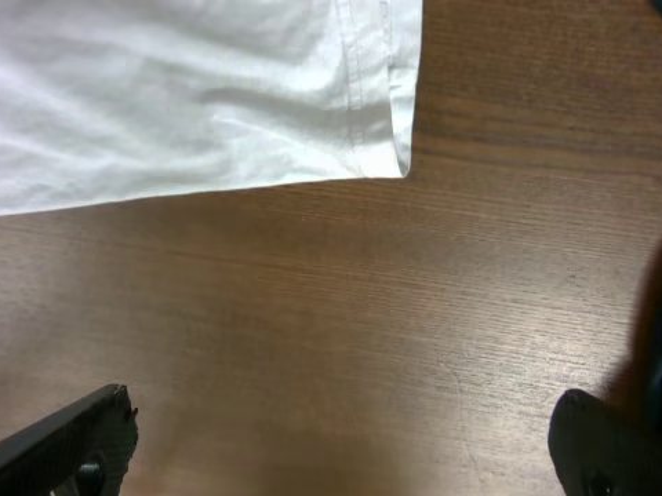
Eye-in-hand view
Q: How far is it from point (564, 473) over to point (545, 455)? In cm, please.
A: A straight line from point (564, 473) to point (545, 455) would be 21.7 cm long.
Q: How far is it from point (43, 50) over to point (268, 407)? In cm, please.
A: The Euclidean distance from point (43, 50) to point (268, 407) measures 23.6 cm.
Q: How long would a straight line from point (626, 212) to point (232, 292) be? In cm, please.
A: Going straight from point (626, 212) to point (232, 292) covers 21.4 cm.
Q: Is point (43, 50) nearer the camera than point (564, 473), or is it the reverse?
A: From the camera's viewpoint, the closer of point (43, 50) and point (564, 473) is point (564, 473).
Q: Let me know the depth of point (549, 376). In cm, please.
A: From where the picture was taken, point (549, 376) is about 25.3 cm away.
